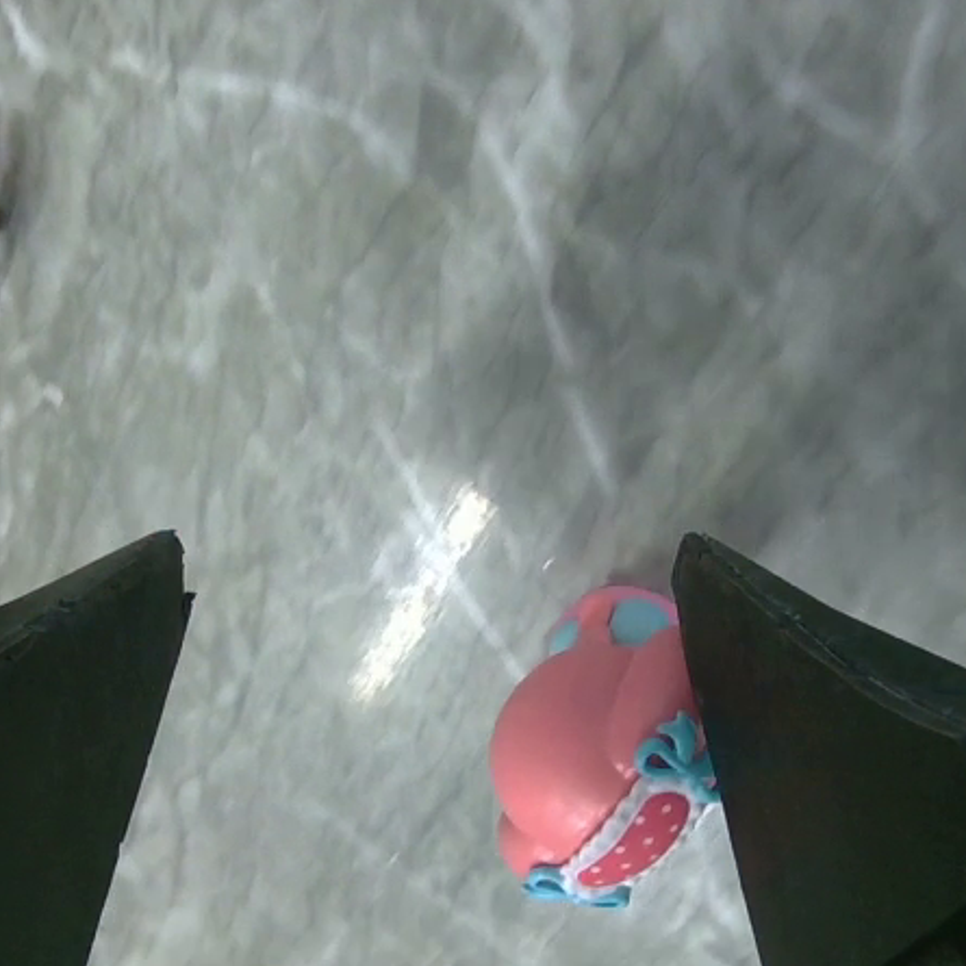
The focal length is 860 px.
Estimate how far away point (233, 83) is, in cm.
19.7
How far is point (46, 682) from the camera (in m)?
0.101
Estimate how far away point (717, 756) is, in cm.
12.7
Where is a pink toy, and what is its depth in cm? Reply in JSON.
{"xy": [604, 780], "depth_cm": 13.8}
